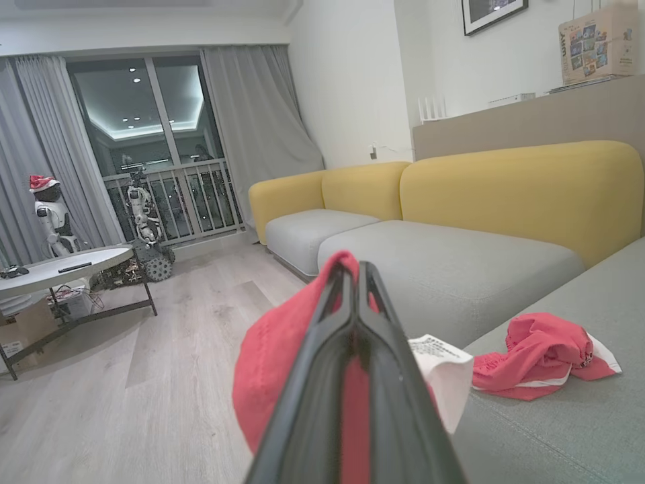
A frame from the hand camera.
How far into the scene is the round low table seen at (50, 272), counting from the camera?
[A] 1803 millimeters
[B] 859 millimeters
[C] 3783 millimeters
[A]
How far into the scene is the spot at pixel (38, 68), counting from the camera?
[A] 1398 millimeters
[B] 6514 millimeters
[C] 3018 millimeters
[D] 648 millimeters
[C]
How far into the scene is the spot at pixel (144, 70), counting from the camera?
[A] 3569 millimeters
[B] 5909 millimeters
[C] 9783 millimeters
[A]
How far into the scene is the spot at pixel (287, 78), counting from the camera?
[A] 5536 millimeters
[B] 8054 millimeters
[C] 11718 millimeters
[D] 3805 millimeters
[D]
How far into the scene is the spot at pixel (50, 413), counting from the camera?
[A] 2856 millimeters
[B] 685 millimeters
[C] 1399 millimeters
[C]
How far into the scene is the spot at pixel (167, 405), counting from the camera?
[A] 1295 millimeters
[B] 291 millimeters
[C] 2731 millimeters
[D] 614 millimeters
[A]
